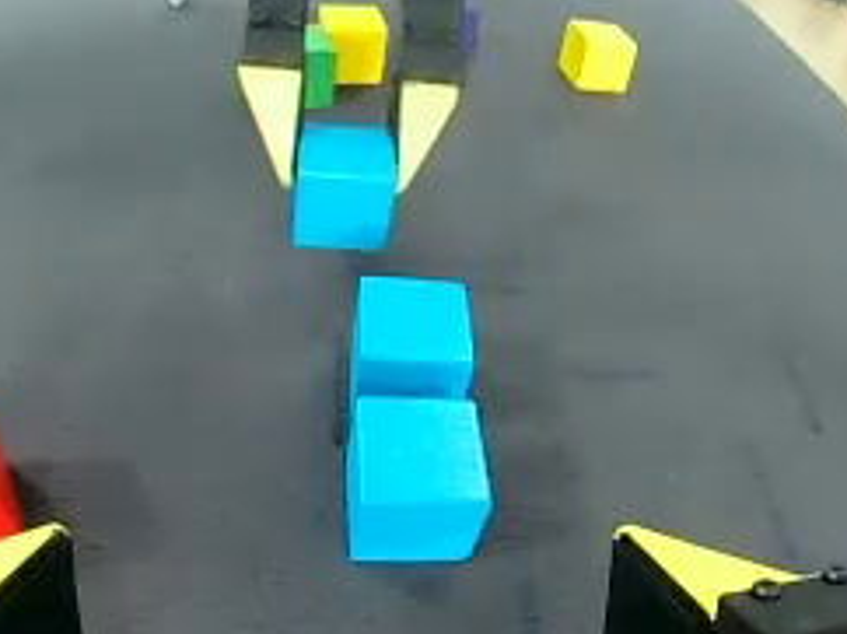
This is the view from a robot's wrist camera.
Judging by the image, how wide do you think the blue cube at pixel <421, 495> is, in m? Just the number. 0.031
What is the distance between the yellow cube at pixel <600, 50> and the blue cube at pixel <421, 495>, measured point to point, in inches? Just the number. 11.6
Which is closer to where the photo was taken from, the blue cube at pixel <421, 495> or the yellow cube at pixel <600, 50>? blue cube
